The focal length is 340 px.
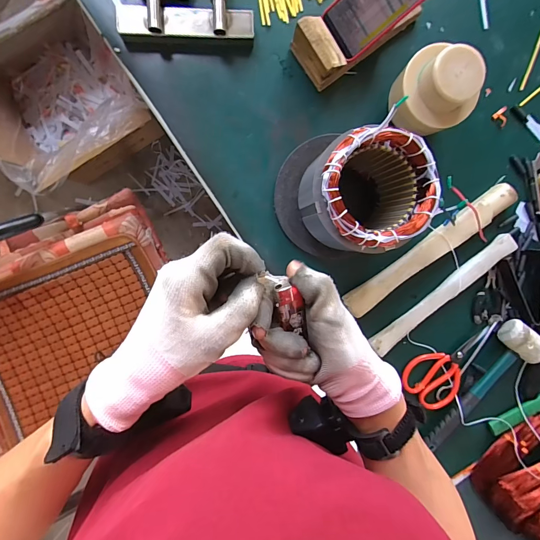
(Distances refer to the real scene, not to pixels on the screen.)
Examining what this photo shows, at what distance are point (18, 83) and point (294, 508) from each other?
1336 mm

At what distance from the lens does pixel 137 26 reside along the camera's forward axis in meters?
0.49

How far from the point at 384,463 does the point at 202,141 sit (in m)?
0.49

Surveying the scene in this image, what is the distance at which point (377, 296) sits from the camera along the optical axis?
1.848ft

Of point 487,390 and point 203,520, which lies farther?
point 487,390

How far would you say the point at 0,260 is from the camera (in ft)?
2.43

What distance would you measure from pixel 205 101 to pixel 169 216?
0.75 metres

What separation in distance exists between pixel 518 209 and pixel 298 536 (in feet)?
2.08

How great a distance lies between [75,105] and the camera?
3.290 ft

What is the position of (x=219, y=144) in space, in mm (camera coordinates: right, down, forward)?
(-81, -201, 545)

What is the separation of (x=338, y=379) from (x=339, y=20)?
50.8 cm

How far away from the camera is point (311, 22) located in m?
0.47

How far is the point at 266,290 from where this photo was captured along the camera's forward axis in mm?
249

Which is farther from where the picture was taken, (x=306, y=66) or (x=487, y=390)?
(x=487, y=390)

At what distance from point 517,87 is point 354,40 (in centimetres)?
28.5

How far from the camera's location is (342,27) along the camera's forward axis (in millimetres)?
501

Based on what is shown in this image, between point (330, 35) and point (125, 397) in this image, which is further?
point (330, 35)

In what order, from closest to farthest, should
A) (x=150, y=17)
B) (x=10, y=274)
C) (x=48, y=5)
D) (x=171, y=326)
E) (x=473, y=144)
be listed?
1. (x=171, y=326)
2. (x=150, y=17)
3. (x=473, y=144)
4. (x=10, y=274)
5. (x=48, y=5)

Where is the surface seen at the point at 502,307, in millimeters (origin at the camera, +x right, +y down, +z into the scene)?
(409, 66, 601)

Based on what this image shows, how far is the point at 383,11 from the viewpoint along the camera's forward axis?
47.3 cm

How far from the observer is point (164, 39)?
50.5 centimetres

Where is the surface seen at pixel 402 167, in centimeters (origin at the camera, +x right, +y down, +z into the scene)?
(17.0, -13.1, 43.7)

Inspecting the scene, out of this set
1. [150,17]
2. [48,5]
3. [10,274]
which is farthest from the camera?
[48,5]
